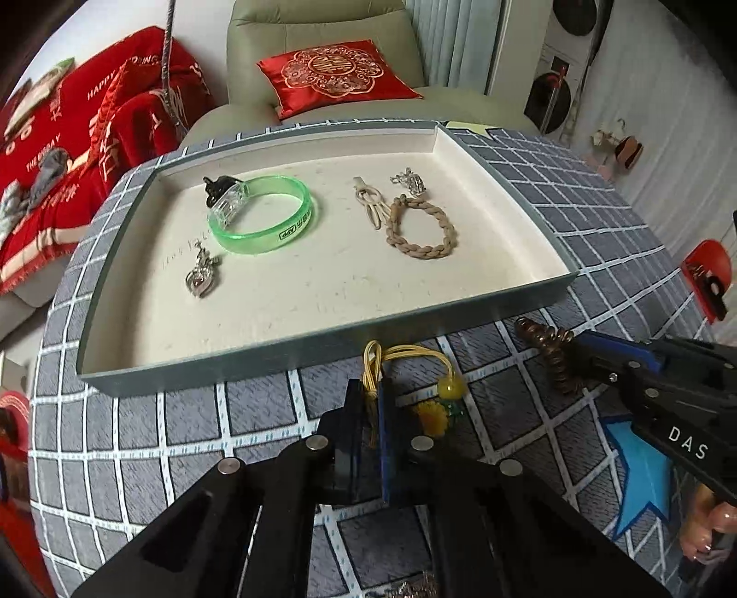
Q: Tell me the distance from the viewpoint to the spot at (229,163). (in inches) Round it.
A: 8
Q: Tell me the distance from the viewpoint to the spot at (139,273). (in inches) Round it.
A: 6
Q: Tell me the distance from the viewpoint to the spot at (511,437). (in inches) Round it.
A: 5
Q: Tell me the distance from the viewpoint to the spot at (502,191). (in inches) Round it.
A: 7
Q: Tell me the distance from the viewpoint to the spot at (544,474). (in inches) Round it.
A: 4
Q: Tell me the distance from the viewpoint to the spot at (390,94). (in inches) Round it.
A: 25
